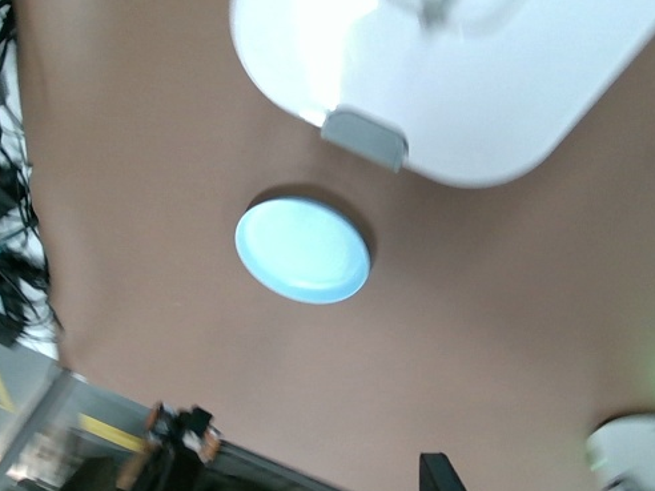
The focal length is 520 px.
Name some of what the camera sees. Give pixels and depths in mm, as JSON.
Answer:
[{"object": "white box", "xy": [499, 75], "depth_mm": 335}, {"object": "blue plate", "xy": [302, 252], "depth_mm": 705}]

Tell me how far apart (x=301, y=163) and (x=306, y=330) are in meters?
0.32

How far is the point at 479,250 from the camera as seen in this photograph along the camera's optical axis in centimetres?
63.1

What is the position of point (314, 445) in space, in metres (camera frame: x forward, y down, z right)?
(1.108, 0.440, -0.028)

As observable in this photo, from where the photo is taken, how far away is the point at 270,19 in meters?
0.35

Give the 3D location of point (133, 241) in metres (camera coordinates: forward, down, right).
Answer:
(0.796, -0.006, -0.305)

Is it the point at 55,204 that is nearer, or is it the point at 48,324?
the point at 55,204

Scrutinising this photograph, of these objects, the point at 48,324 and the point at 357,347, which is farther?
the point at 48,324

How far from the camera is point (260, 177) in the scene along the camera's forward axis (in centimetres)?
64.4

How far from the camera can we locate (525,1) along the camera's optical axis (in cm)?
30.4

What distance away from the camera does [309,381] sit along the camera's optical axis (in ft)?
3.06

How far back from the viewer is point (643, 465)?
695 millimetres

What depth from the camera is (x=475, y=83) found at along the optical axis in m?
0.34

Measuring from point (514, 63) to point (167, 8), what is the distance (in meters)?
0.36

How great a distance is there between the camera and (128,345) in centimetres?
102.8

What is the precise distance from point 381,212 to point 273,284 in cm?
21.1

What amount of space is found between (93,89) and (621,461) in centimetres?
85.9

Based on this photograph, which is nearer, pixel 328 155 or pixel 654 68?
pixel 654 68
